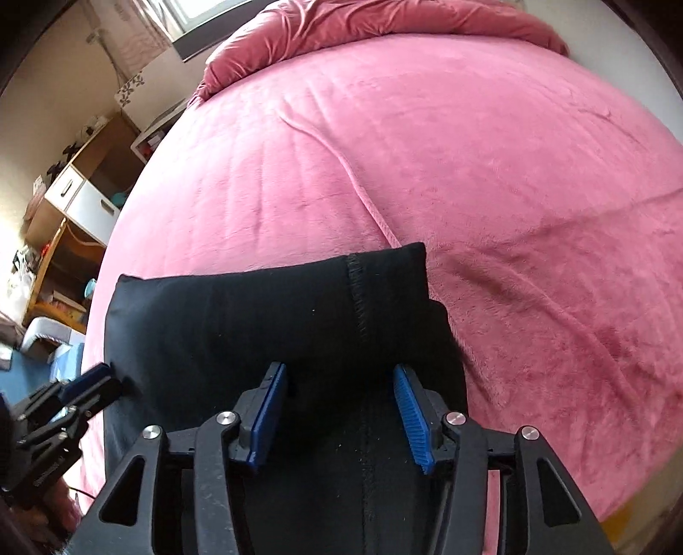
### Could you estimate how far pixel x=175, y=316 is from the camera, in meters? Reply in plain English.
The depth of pixel x=175, y=316 is 0.134 m.

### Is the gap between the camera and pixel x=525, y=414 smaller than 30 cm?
Yes.

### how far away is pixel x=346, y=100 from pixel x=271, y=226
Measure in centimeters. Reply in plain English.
The vector from pixel x=271, y=226 to pixel x=346, y=100 has a length of 24.9 cm.

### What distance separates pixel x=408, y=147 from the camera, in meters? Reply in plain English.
The z-distance from the camera to pixel x=408, y=147 is 0.220 m.

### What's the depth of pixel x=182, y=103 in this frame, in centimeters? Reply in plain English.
The range from the camera to pixel x=182, y=103 is 98.5 cm.

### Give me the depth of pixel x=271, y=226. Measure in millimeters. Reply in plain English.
The camera sees pixel x=271, y=226 at a depth of 220 mm.

